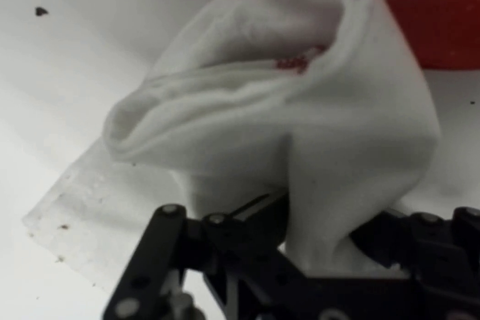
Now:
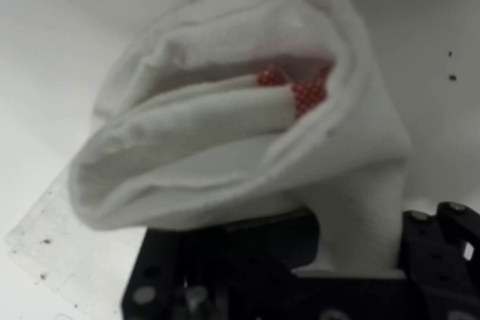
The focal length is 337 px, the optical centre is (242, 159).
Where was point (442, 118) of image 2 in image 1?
out of view
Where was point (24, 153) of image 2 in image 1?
[85, 130]
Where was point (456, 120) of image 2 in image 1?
out of view
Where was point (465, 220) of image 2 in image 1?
on the gripper
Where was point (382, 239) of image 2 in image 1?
hidden
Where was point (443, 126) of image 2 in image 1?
out of view
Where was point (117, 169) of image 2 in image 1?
[197, 162]
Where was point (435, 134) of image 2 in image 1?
out of view
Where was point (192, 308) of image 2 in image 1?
on the gripper
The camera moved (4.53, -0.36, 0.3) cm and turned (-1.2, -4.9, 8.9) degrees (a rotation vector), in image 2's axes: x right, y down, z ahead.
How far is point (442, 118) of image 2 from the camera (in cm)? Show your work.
Same point in image 1: out of view, so can't triangulate
Depth by eye ≈ 14.6 cm
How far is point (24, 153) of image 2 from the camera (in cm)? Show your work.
Same point in image 1: (85, 130)
Lens distortion: small
Without the rotation = (85, 130) rotated by (1.2, 4.9, -8.9) degrees = (116, 146)
Disparity in x = 116 - 24 = 92 px
Pixels from centre = 116 - 242 = -126 px
Depth = (focal length * move right - pixels from centre * move ahead) / disparity = (337 * 4.53 - (-126) * 0.3) / 92 = (1526.61 - (-37.8)) / 92 = 1564.41 / 92 = 17.0 cm
